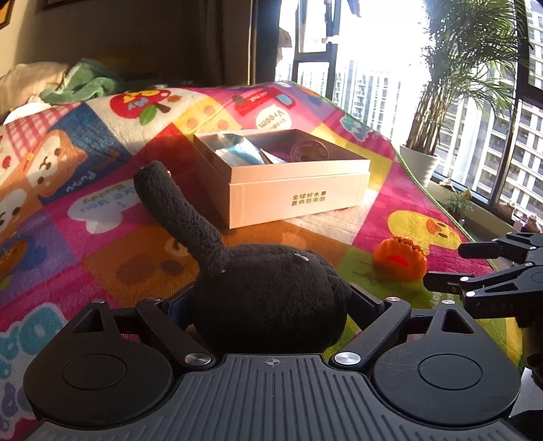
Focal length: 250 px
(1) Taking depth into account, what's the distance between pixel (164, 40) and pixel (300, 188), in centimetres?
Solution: 103.9 cm.
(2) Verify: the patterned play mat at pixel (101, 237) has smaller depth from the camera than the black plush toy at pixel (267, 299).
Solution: No.
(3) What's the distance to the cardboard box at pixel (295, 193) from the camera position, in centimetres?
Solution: 28.8 cm.
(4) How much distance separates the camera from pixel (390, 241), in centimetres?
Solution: 22.0 cm.
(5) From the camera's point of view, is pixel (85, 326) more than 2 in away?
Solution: Yes.
